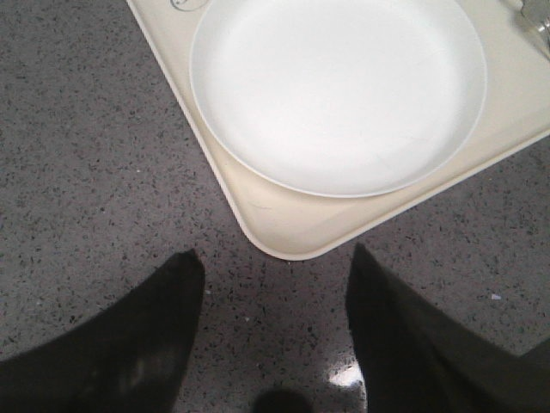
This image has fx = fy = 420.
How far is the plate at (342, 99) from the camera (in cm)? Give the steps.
True size ≈ 17.8 cm
Edge pixels: (194, 98), (484, 98)
Apparent size = 484 - 194 = 290 px
Depth = focal length · true size / apparent size = 420 · 17.8 / 290 = 25.8 cm
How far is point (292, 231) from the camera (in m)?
0.244
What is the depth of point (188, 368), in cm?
21.9
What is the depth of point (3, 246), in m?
0.243
